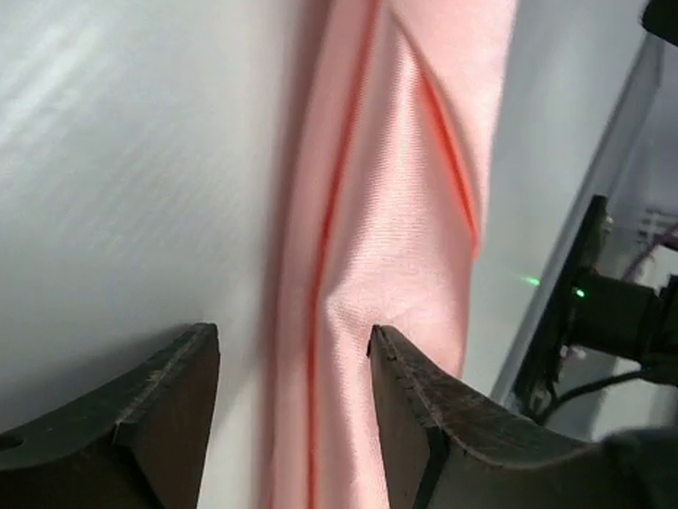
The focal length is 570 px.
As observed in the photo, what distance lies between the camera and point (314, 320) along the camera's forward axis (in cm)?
16.3

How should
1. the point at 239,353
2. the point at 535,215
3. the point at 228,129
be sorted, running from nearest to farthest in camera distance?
1. the point at 228,129
2. the point at 239,353
3. the point at 535,215

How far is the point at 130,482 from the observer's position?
79 millimetres

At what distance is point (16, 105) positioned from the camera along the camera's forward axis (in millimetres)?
94

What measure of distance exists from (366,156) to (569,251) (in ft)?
1.218

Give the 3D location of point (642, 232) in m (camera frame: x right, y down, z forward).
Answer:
(0.402, -0.029, 0.771)

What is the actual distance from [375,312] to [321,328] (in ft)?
0.055

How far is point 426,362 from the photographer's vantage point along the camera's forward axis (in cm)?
11.2

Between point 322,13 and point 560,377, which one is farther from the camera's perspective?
point 560,377

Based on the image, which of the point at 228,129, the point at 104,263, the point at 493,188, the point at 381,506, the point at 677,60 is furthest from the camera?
the point at 677,60

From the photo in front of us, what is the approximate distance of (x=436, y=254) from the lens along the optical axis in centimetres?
17.3

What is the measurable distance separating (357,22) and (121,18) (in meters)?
0.060

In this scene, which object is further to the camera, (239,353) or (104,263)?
(239,353)

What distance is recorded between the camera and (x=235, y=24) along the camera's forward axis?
0.130m

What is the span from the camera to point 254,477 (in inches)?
7.03

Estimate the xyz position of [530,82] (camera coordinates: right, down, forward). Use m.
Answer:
(0.100, -0.090, 0.304)

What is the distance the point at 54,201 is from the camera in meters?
0.104

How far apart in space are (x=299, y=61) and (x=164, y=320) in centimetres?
7.5

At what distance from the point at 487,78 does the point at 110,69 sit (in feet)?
0.318

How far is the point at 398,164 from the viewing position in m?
0.150

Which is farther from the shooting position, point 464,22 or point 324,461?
point 324,461

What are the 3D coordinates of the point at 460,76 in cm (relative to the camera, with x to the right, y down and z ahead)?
(3.1, -4.6, 15.0)
